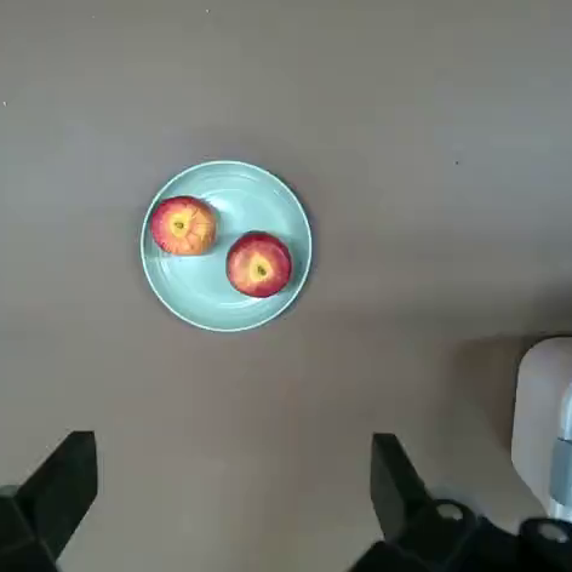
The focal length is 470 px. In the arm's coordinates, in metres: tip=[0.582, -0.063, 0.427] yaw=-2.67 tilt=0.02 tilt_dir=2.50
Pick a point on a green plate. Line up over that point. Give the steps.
Green plate: at (250, 199)
Going straight down, the gripper lands at: (256, 287)
Gap right in the picture: about -0.008 m
Gap up in the picture: about 0.097 m
Picture right, in the arm's axes = (cos(yaw), sin(yaw)) = (cos(-2.67), sin(-2.67)) = (-0.891, -0.454)
Picture up, in the arm's axes = (-sin(yaw), cos(yaw)) = (0.454, -0.891)
Move = gap right * picture right + gap up * picture up = -0.008 * (-0.891, -0.454) + 0.097 * (0.454, -0.891) = (0.051, -0.083) m
New position = tip + move = (0.582, -0.063) + (0.051, -0.083) = (0.633, -0.146) m
Length of the move = sqrt(0.051^2 + (-0.083)^2) = 0.097 m
Lined up before the move (within 0.02 m)? 0.097 >= 0.02, so no
